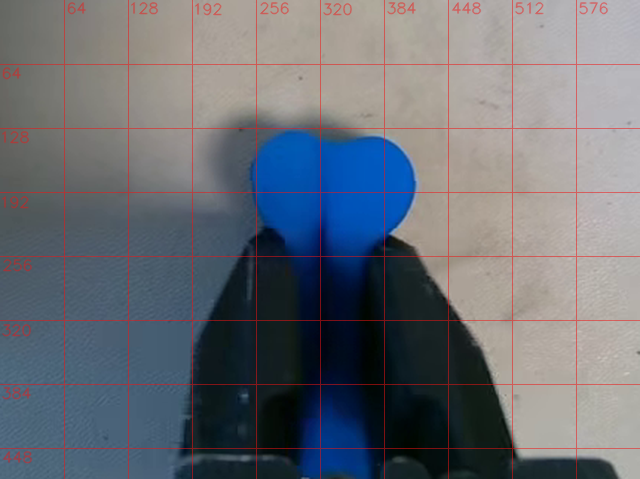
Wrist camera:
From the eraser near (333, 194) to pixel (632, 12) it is 7.3 centimetres.
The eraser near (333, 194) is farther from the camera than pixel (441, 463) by 2.9 centimetres.
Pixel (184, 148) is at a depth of 11.7 centimetres.
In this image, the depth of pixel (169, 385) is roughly 12.1 centimetres.
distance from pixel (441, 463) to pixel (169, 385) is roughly 6.5 centimetres
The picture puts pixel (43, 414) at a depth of 12.0 centimetres.
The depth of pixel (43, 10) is 11.1 centimetres.
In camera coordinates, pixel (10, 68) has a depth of 11.2 centimetres.
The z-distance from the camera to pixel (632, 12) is 12.0 centimetres.
